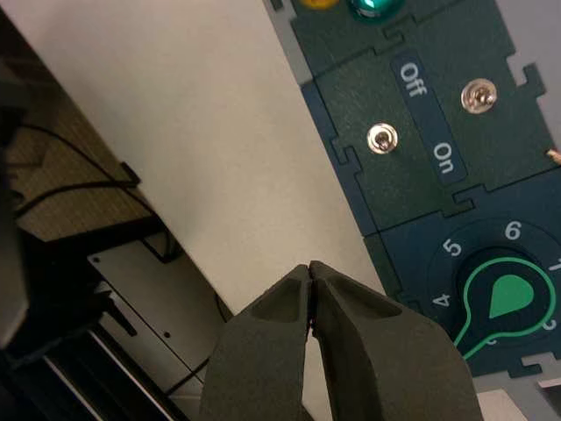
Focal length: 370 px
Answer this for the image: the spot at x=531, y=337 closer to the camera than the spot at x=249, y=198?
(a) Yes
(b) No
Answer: a
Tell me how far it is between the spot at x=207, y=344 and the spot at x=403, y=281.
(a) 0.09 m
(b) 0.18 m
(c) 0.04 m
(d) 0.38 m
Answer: d
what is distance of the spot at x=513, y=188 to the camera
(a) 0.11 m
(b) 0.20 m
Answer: b
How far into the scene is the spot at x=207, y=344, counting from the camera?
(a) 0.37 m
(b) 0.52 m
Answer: b
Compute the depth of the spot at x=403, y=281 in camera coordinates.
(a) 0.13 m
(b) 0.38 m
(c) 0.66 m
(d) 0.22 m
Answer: d
